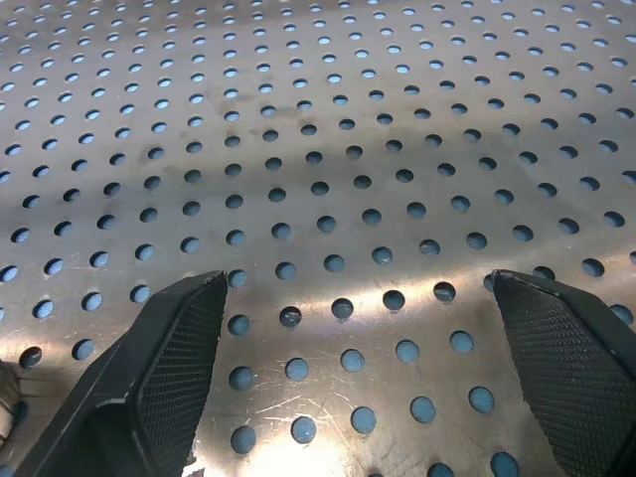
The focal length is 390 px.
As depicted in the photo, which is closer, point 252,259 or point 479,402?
point 479,402

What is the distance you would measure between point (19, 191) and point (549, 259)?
194 mm

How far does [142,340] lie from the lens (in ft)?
0.218

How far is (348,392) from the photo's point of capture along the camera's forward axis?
0.348 feet

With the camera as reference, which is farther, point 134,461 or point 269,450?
point 269,450

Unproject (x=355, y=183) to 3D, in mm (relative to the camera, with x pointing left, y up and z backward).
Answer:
(-16, 20, -147)

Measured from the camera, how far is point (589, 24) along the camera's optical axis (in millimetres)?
193

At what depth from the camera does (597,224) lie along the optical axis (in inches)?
5.14

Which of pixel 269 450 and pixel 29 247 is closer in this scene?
pixel 269 450

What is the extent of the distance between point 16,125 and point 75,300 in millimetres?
108

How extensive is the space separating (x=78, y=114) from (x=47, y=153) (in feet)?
0.083

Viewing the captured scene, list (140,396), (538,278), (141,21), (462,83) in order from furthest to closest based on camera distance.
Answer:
(141,21)
(462,83)
(538,278)
(140,396)

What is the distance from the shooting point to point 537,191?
140 millimetres

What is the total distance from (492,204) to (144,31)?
202 millimetres

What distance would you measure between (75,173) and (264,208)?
0.263ft

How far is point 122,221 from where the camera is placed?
0.463 ft

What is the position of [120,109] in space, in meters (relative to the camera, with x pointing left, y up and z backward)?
(0.087, 0.058, -0.177)

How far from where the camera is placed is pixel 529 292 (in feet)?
0.286

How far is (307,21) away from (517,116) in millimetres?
117

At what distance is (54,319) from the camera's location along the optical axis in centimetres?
12.0

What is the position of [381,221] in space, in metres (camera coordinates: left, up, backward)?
(-0.024, 0.006, -0.136)

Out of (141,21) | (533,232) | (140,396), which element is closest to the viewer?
(140,396)

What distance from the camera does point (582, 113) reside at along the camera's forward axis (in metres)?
0.161
